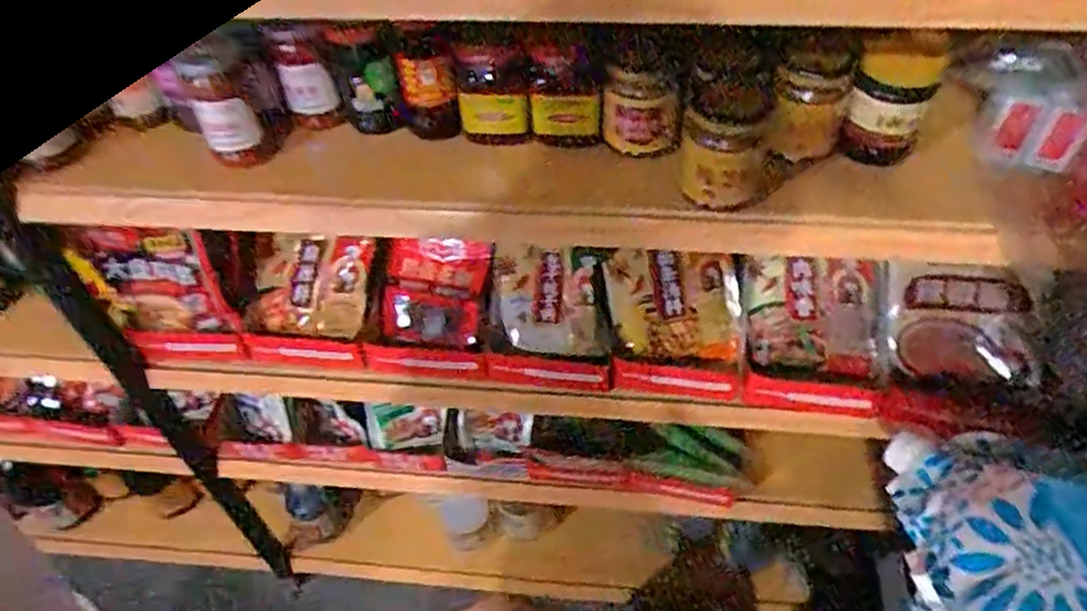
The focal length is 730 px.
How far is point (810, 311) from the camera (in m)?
0.88
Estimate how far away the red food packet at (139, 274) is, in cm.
88.6
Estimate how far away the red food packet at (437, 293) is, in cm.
93.1
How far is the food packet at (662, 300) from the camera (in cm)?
88.9
